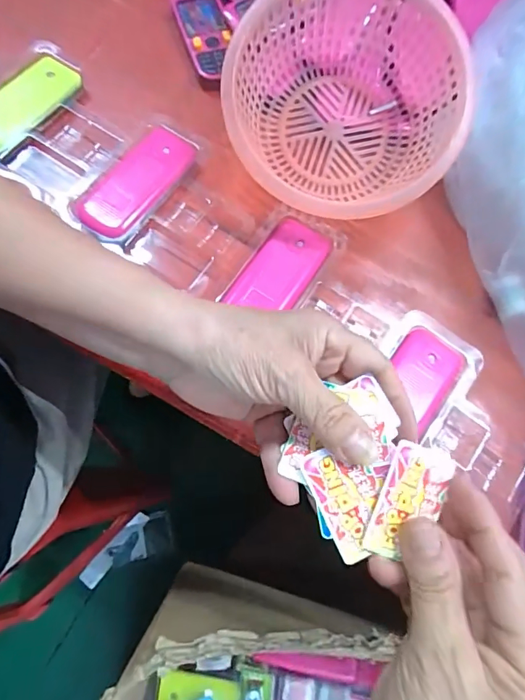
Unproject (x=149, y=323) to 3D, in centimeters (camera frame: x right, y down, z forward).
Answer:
(-5.5, -1.3, 20.8)

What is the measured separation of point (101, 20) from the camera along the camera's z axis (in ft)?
1.26

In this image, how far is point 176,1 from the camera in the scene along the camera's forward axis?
37.9cm

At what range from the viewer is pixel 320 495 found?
0.21 meters

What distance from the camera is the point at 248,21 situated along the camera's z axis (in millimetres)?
289

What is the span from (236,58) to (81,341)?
8.77 inches

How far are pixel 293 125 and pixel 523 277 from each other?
214 mm

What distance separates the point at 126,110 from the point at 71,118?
49 millimetres

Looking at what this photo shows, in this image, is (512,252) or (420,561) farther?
(512,252)

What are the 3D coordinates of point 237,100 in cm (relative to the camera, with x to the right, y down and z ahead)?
(-1.9, -18.5, 31.5)

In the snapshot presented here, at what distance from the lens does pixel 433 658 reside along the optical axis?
0.554 feet

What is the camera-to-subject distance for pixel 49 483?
405mm

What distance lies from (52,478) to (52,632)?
630mm

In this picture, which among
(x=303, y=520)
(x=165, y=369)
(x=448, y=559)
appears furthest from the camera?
(x=303, y=520)

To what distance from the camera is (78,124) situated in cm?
34.7

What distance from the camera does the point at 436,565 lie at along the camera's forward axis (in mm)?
187

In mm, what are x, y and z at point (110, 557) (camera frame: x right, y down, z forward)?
(-302, 411, 865)

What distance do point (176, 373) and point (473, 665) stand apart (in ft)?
0.56

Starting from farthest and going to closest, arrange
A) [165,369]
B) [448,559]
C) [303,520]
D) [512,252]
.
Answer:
[303,520] → [512,252] → [165,369] → [448,559]

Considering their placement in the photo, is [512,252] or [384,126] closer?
[512,252]

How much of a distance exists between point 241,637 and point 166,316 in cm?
22.3

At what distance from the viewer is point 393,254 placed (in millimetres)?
326

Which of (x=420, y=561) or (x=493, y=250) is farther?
(x=493, y=250)
